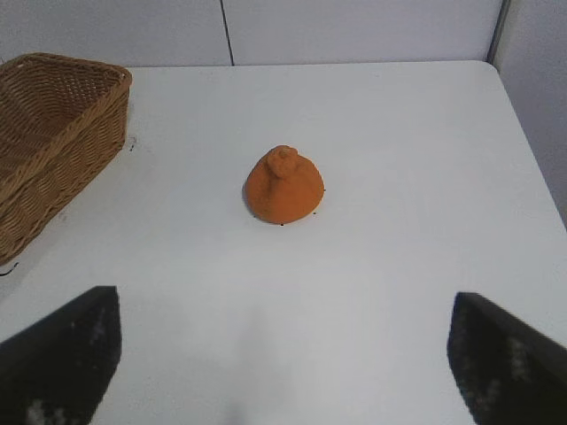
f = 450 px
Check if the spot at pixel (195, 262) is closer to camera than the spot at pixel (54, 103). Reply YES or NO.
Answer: YES
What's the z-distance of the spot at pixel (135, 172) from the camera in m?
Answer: approximately 0.547 m
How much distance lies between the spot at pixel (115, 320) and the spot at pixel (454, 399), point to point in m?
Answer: approximately 0.308 m
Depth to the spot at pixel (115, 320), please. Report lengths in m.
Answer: approximately 0.118 m
